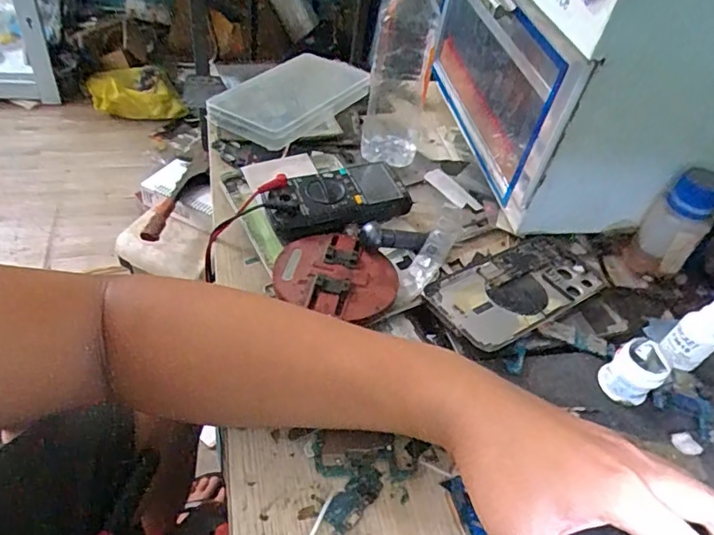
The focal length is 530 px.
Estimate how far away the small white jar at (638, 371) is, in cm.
37.9
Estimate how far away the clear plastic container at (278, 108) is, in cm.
60.0
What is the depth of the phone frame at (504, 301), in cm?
44.9
